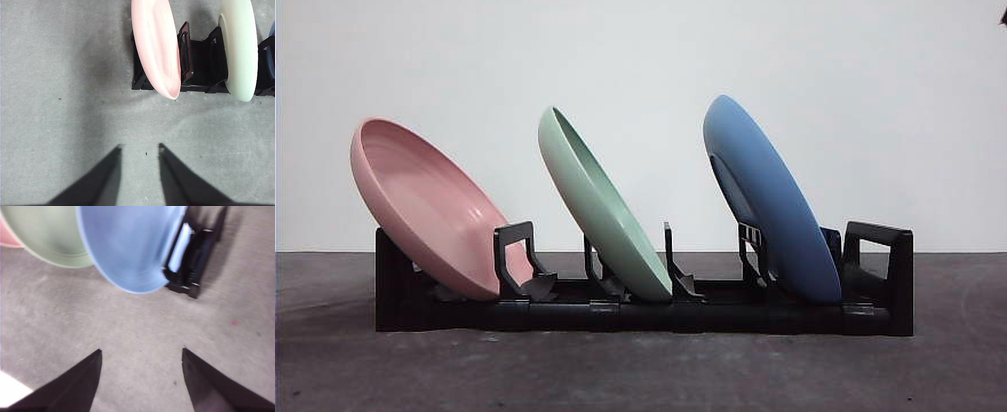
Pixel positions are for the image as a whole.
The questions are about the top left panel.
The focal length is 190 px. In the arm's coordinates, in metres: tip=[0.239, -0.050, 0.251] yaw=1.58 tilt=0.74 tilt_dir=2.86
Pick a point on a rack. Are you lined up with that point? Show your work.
Rack: at (199, 64)
Where the gripper would land if it went straight down: (107, 164)
Offset right in the image ~ 0.184 m
Offset up in the image ~ 0.205 m
Image right, in the arm's axes = (cos(yaw), sin(yaw)) = (cos(1.58), sin(1.58)) = (-0.009, 1.000)
Image up, in the arm's axes = (-sin(yaw), cos(yaw)) = (-1.000, -0.009)
Move = offset right * image right + offset up * image up = 0.184 * (-0.009, 1.000) + 0.205 * (-1.000, -0.009) = (-0.207, 0.182) m
Target = tip + move = (0.239, -0.050) + (-0.207, 0.182) = (0.032, 0.132) m
Length of the move = sqrt((-0.207)**2 + 0.182**2) = 0.276 m
Lined up (within 0.02 m)? 0.276 >= 0.02, so no
